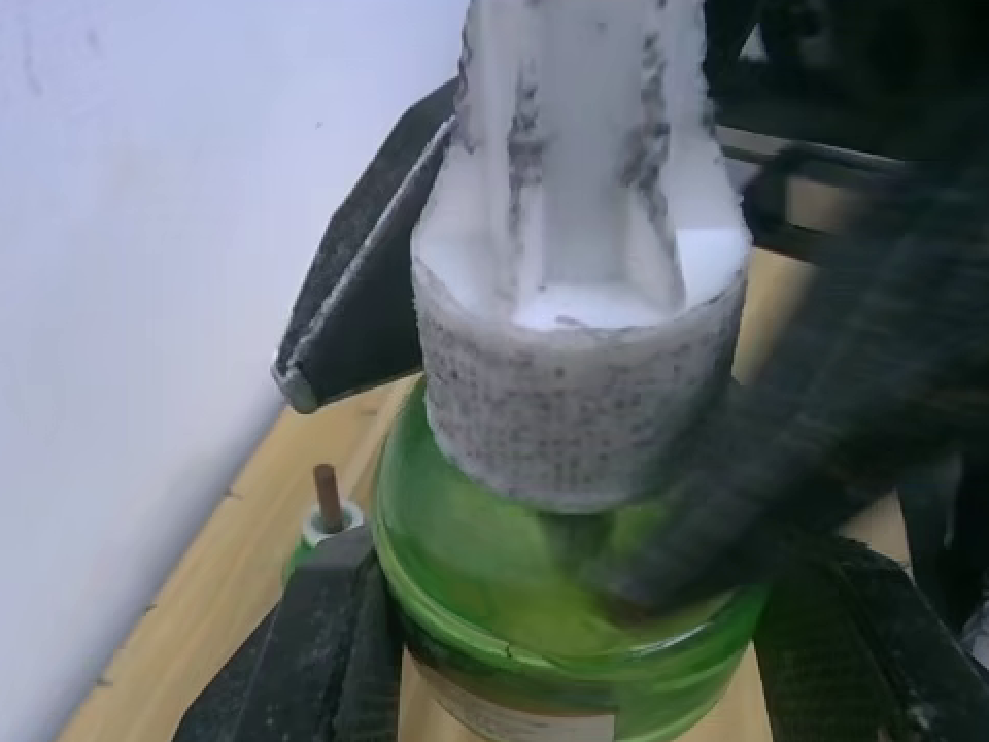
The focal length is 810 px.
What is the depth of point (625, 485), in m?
0.066
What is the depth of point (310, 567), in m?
0.076
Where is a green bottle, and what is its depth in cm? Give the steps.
Location: (561, 635)
Opposite edges: (373, 517), (718, 699)
Size in the image = √((718 − 373)² + (699 − 517)²) = 390 px
Actual size ≈ 3.8 cm
Distance from the camera = focal length × actual size ÷ size in the image = 810 × 3.8 ÷ 390 = 7.9 cm
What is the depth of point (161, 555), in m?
0.339
